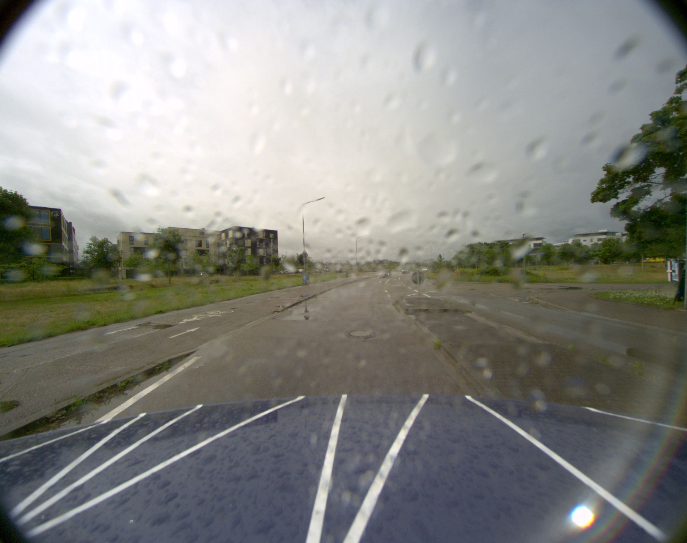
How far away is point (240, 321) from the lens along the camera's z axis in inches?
310

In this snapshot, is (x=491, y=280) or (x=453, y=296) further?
(x=491, y=280)

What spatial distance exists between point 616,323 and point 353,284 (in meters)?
21.3

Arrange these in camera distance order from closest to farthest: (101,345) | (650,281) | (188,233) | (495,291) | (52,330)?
(101,345) → (52,330) → (495,291) → (650,281) → (188,233)

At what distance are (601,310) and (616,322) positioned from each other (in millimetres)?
1726

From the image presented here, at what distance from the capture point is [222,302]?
1217 cm

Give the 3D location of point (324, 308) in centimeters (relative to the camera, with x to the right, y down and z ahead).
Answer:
(-90, 147, 1046)

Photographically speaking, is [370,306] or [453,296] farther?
[453,296]

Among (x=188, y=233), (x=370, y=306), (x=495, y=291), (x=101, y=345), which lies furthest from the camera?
(x=188, y=233)

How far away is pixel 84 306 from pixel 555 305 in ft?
71.7

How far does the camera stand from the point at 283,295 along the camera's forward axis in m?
15.8

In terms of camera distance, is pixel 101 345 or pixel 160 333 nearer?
pixel 101 345

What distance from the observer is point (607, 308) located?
8588mm

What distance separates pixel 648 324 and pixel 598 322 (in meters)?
0.96

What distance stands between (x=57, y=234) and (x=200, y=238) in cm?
3159

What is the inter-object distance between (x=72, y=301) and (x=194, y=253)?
235 feet

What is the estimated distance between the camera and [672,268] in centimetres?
1194

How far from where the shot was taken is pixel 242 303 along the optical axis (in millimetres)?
12075

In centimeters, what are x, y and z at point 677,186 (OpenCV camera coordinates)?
(1555, -409, 1129)

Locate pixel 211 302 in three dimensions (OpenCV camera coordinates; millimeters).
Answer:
(-6400, 1373, 11602)

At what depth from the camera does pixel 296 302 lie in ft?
39.6

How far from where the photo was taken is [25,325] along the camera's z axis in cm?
761

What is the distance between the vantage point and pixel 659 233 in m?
12.3
